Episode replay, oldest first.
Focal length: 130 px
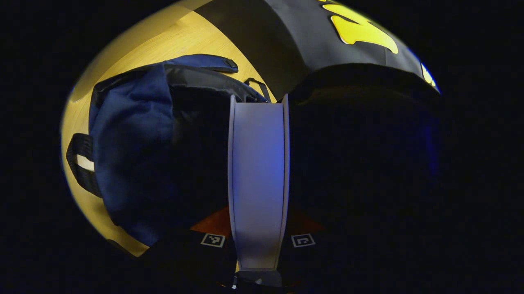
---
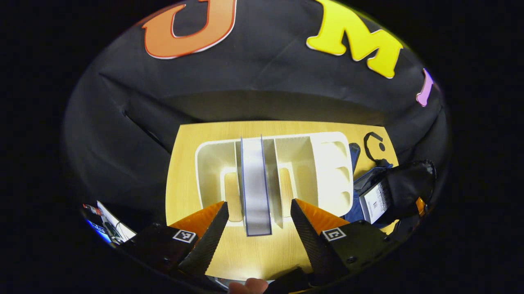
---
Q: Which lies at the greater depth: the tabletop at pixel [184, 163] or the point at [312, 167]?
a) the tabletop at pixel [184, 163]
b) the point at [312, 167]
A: a
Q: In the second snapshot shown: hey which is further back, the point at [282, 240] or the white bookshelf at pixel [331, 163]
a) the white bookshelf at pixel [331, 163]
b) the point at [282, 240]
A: b
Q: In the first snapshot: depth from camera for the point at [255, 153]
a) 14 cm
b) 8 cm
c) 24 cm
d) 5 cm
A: b
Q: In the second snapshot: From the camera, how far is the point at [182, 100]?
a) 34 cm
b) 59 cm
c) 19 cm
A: a
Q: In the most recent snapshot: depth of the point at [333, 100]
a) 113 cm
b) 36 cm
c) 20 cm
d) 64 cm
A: b
